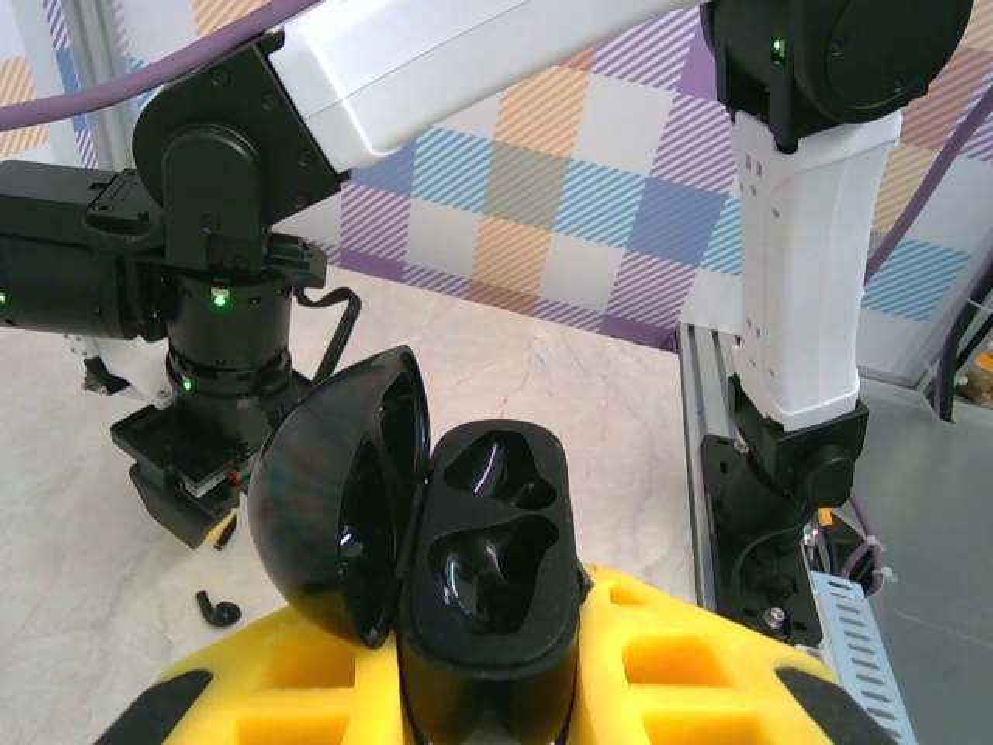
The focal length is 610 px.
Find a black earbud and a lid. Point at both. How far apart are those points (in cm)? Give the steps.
Black earbud: at (225, 613), depth ~ 36.3 cm
Lid: at (339, 472), depth ~ 7.1 cm
Difference across the image ~ 19.2 cm
Depth difference = 36.3 - 7.1 = 29.2 cm
Total distance = sqrt(difference across the image**2 + depth difference**2) = sqrt(19.2**2 + 29.2**2) = 34.9 cm
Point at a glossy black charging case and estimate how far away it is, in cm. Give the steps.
Pixel: (446, 547)
Edges: (306, 397), (573, 678)
Size in pixels = sqrt((573 - 306)**2 + (678 - 397)**2) = 388 px
Real size ~ 4.8 cm
Depth = focal length * real size / size in pixels = 610 * 4.8 / 388 = 7.5 cm
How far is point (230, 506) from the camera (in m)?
0.33
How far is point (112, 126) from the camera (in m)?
0.74
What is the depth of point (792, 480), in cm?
40.7
